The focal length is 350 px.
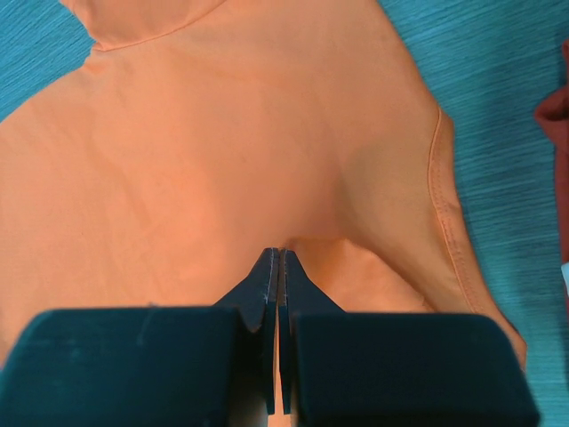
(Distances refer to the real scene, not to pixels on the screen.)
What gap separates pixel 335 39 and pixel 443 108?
0.251 feet

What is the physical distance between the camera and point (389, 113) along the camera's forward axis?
0.21m

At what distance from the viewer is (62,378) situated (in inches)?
1.20

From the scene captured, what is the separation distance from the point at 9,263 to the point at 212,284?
0.906 feet

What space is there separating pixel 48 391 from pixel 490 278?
22.8 cm

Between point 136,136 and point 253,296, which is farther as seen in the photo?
point 136,136

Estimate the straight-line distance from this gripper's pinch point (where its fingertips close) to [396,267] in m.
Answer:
0.11

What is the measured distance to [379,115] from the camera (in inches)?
8.29

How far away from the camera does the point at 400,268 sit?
225 mm

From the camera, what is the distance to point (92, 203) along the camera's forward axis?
321 mm

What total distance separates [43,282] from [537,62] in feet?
1.53

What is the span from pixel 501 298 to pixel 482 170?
7.8 cm

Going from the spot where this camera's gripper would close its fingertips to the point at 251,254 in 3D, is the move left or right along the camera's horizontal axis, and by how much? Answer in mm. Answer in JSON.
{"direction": "left", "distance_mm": 24}

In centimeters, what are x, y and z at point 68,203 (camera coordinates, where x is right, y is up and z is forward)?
(-21.1, 0.9, 33.4)

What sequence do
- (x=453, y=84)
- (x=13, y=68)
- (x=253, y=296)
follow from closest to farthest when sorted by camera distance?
(x=253, y=296)
(x=453, y=84)
(x=13, y=68)

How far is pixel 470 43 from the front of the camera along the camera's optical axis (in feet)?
0.60

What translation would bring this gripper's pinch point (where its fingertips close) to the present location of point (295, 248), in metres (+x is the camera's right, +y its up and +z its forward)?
(0.010, -0.007, 0.100)

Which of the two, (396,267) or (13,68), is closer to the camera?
(396,267)

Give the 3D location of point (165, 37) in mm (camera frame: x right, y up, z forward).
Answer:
(-88, 129, 254)

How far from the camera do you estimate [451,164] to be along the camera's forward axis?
201 millimetres

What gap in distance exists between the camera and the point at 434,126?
0.20 metres

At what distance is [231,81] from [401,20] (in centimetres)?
11.5

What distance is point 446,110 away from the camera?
196mm

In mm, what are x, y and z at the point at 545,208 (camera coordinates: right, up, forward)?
(142, 2, 188)

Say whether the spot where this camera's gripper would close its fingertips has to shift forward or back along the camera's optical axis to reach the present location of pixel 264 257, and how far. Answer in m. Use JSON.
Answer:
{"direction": "back", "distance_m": 0.021}

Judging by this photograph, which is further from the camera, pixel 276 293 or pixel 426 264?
pixel 426 264

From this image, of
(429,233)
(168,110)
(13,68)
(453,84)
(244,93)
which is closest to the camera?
(453,84)
